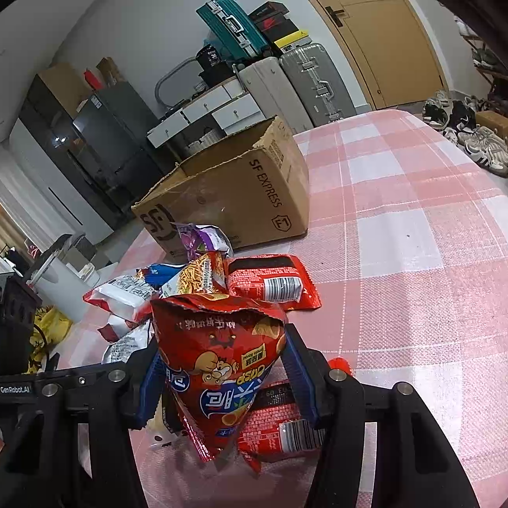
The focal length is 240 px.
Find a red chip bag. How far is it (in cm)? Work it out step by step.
Position in the image: (270, 277)
Endpoints: (226, 284), (311, 281)
Size in the image = √((311 − 226)² + (284 − 281)²) = 85 px
True size ≈ 7.4 cm
Depth = focal length × true size / size in the image = 240 × 7.4 / 85 = 20.9 cm
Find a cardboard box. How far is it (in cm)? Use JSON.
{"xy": [246, 186], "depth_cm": 22.9}
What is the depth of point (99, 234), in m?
3.385
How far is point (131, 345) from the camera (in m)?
0.214
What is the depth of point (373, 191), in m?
0.243
